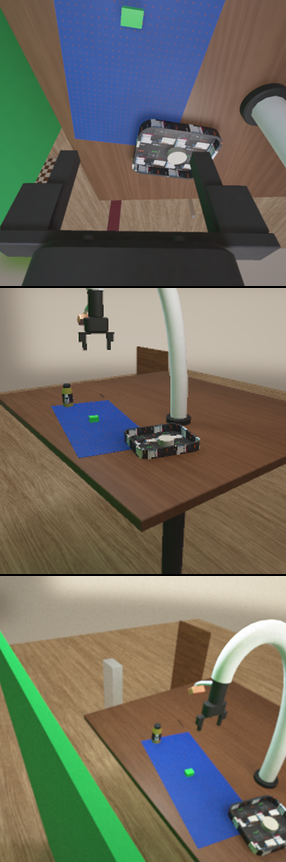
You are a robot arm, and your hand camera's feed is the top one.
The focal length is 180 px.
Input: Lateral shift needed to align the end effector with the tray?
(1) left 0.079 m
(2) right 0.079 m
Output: (2) right 0.079 m
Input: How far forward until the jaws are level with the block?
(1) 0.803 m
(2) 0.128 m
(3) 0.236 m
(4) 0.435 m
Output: (3) 0.236 m
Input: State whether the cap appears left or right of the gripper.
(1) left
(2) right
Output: (2) right
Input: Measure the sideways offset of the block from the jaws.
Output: Left 0.006 m
